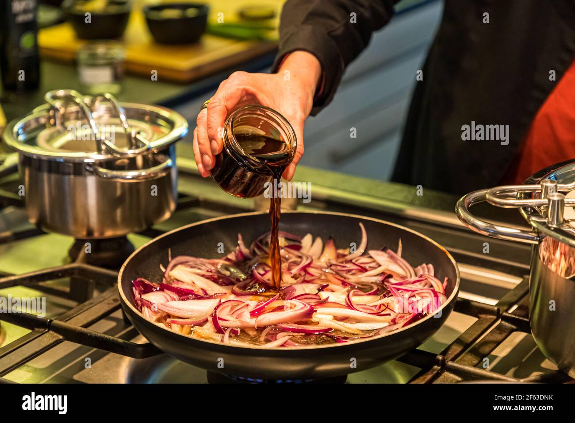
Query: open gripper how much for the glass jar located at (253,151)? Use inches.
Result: Around 2.4 inches across.
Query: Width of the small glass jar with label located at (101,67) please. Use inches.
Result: Approximately 2.6 inches.
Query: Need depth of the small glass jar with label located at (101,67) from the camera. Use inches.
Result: I'd say 62.1 inches.
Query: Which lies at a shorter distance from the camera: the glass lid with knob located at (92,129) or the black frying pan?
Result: The black frying pan, it seems.
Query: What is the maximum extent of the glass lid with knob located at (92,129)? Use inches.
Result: Looks like 6.8 inches.
